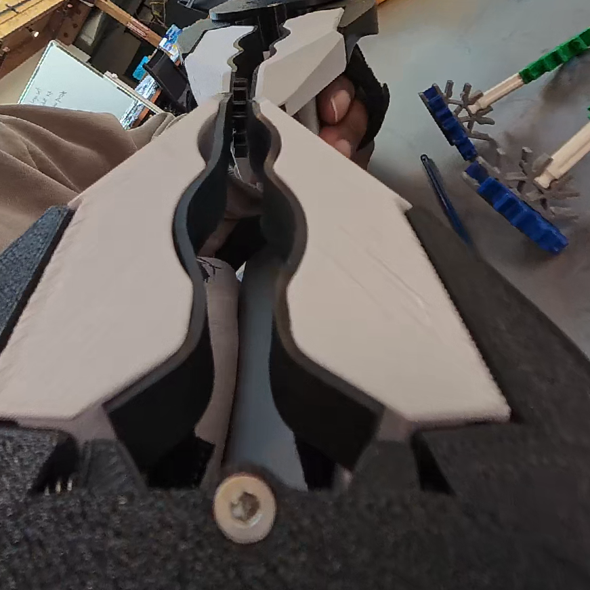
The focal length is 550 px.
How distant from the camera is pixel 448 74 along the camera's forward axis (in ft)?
1.030

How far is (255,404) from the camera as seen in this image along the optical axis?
31.6cm

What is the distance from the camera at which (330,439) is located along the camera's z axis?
7.9 centimetres

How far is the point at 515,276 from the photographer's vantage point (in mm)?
200

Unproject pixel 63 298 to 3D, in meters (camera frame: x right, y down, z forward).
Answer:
(-0.034, 0.000, 0.078)

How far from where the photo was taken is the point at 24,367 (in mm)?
71

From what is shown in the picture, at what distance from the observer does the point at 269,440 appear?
285 millimetres

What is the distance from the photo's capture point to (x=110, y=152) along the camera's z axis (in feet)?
1.424

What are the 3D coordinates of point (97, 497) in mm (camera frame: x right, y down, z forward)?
(-19, 18, 58)

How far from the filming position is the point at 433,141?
290mm

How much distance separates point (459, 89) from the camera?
0.965ft
